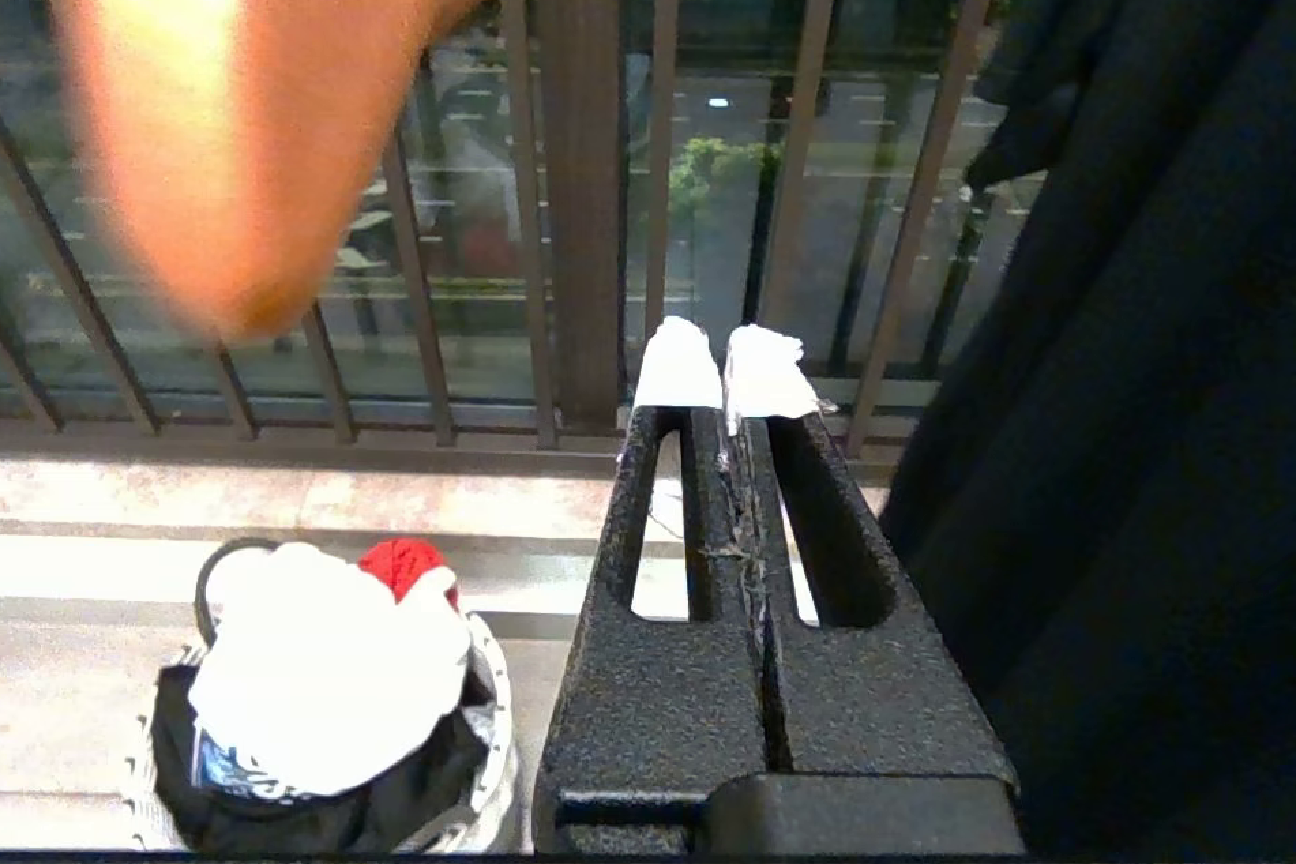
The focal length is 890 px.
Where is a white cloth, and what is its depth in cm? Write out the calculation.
Position in the image: (327, 687)
Edges: (209, 652), (460, 694)
Size in the image = sqrt((460 - 209)^2 + (694 - 652)^2) = 254 px
True size: about 24.3 cm
Depth = focal length * true size / size in the image = 890 * 24.3 / 254 = 85.1 cm
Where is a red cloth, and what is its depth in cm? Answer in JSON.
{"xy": [399, 558], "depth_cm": 94.2}
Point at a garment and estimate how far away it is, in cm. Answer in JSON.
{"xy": [357, 821], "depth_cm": 80.6}
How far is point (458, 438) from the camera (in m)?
1.14
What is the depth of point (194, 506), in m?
1.12
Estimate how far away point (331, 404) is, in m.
1.09
